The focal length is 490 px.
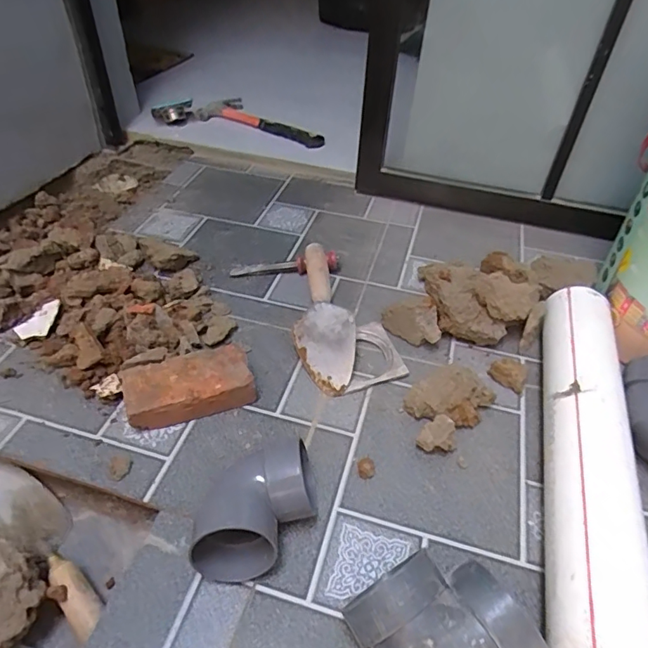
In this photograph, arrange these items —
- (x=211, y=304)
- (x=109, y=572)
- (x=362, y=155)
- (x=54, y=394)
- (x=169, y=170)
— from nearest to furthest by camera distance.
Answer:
(x=109, y=572), (x=54, y=394), (x=211, y=304), (x=362, y=155), (x=169, y=170)

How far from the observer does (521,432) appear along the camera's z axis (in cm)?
62.5

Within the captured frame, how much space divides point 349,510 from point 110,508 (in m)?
0.302

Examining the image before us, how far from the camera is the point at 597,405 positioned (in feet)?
1.810

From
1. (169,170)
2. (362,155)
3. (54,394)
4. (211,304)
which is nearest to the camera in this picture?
(54,394)

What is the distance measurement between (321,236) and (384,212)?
168 mm

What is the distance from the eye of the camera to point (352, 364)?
0.664m

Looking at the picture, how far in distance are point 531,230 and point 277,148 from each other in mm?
630

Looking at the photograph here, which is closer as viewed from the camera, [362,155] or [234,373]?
[234,373]

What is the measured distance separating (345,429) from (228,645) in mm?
261

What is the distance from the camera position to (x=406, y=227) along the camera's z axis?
970 millimetres

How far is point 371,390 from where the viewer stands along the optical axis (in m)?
0.662

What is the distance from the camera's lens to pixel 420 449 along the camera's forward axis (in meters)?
0.596

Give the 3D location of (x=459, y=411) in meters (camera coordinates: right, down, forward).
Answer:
(0.169, 0.110, 0.612)

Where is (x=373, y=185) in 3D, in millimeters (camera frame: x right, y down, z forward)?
(106, -295, 1043)

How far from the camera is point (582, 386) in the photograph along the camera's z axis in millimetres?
574

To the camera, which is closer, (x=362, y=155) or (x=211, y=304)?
(x=211, y=304)

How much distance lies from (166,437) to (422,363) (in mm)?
359

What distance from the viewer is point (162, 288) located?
2.461 ft

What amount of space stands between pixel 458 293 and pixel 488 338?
0.078m

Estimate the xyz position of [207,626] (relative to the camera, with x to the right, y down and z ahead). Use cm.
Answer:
(-10.8, 28.2, 45.7)

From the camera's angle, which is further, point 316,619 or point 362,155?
point 362,155

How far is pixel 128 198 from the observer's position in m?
1.101
